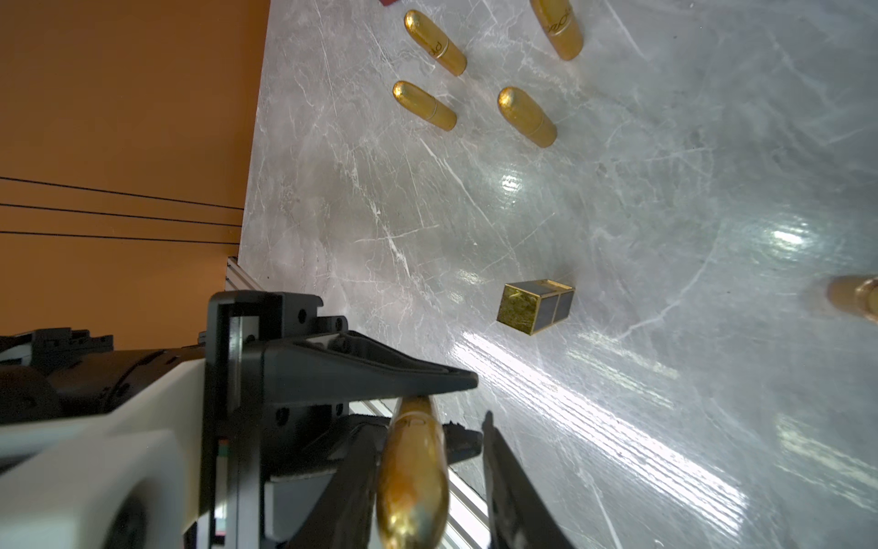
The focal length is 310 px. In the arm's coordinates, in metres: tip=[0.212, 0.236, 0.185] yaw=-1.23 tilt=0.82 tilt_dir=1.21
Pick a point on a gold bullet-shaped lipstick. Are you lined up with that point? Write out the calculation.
Gold bullet-shaped lipstick: pixel (413, 475)
Spot straight below the gripper: (431, 443)
Offset right in the picture: about 0.008 m, ignoring height (the point only appears left of the landing spot because of the viewpoint)
Offset up in the picture: about 0.002 m
Picture right, in the arm's axes = (cos(yaw), sin(yaw)) = (cos(-1.23), sin(-1.23)) = (0.334, -0.942)
Picture up, in the arm's axes = (-sin(yaw), cos(yaw)) = (0.942, 0.334)
Move = offset right * picture right + offset up * picture up = 0.008 * (0.334, -0.942) + 0.002 * (0.942, 0.334) = (0.005, -0.007) m
Target = tip + move = (0.212, 0.236) + (0.005, -0.007) = (0.217, 0.229) m
Length of the move = sqrt(0.005^2 + (-0.007)^2) = 0.009 m
Lined up (within 0.02 m)? 0.009 < 0.02, so yes
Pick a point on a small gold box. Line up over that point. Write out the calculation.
Small gold box: pixel (534, 307)
Spot straight below the gripper: (431, 443)
Offset right in the picture: about -0.004 m
Offset up in the picture: about 0.032 m
Picture right, in the arm's axes = (cos(yaw), sin(yaw)) = (cos(-1.23), sin(-1.23)) = (0.334, -0.942)
Picture up, in the arm's axes = (-sin(yaw), cos(yaw)) = (0.942, 0.334)
Move = offset right * picture right + offset up * picture up = -0.004 * (0.334, -0.942) + 0.032 * (0.942, 0.334) = (0.029, 0.014) m
Target = tip + move = (0.212, 0.236) + (0.029, 0.014) = (0.241, 0.250) m
Length of the move = sqrt(0.029^2 + 0.014^2) = 0.032 m
Lined up before moving (within 0.02 m)? 0.032 >= 0.02, so no
